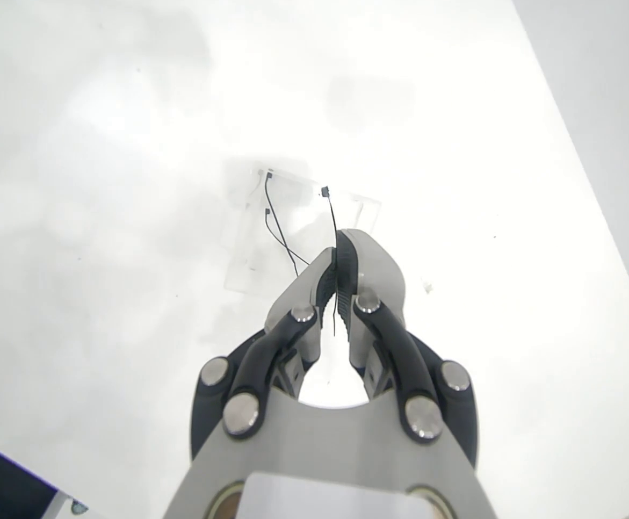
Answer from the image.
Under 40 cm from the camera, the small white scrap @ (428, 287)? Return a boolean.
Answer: True
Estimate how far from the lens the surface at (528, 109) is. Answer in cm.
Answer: Roughly 18.5 cm
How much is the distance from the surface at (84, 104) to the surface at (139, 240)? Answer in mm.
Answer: Roughly 103 mm
